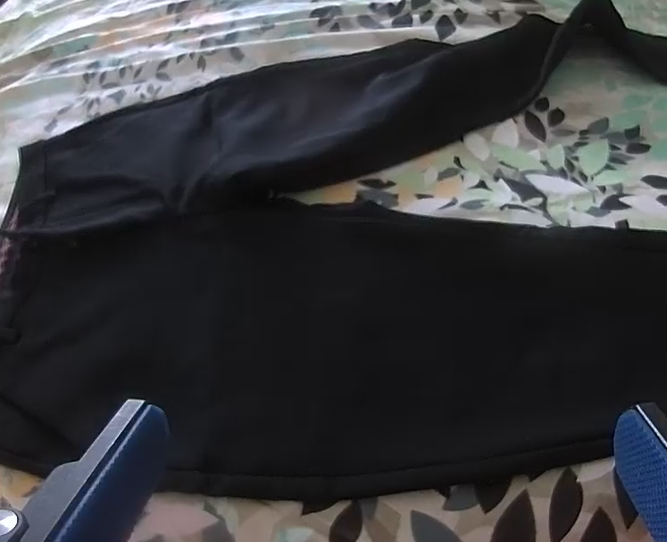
Q1. Verify: pixel 44,27 has smaller depth from the camera than pixel 621,212.
A1. no

Q2. camera to pixel 258,160 distance pls
A2. roughly 45.8 cm

Q3. Can you see whether pixel 146,230 or pixel 467,450 is farther from the camera?
A3. pixel 146,230

Q4. Estimate the distance from the camera to pixel 145,390.
A4. roughly 35.3 cm

Q5. How far does pixel 264,273 lie from the point of view of this shot?
A5. roughly 40.2 cm

